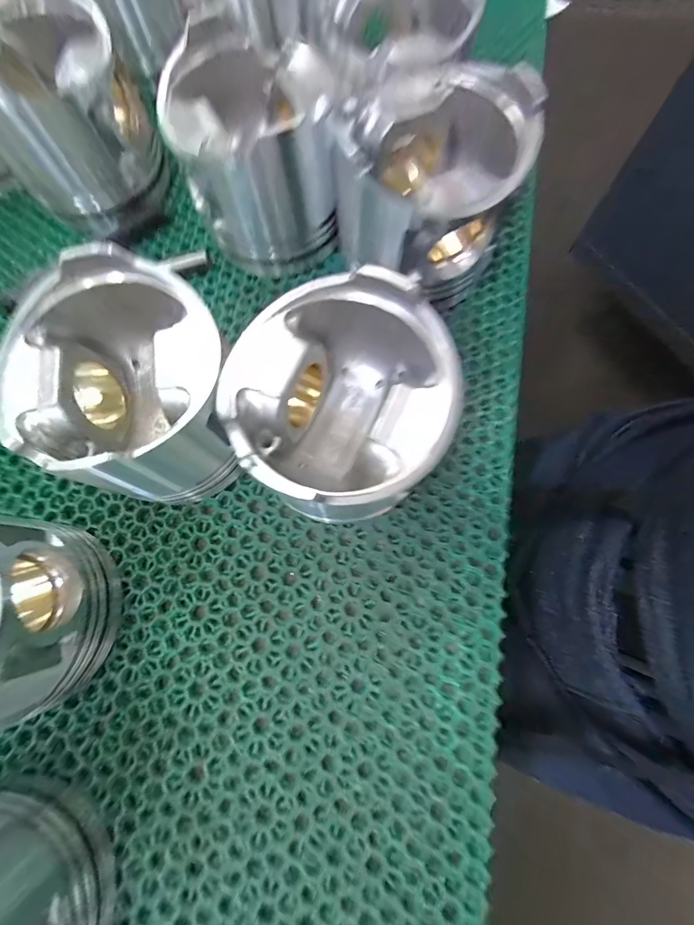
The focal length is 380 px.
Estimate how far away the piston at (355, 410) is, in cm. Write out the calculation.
Edge pixels: (339, 273), (339, 523)
True span ~ 14.2 cm
Span in pixels = 523 - 273 = 250 px
Distance = focal length * true span / span in pixels = 380 * 14.2 / 250 = 21.6 cm
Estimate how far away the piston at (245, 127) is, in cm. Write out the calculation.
Edge pixels: (236, 21), (242, 269)
True span ~ 17.3 cm
Span in pixels = sqrt((242 - 236)**2 + (269 - 21)**2) = 248 px
Distance = focal length * true span / span in pixels = 380 * 17.3 / 248 = 26.5 cm
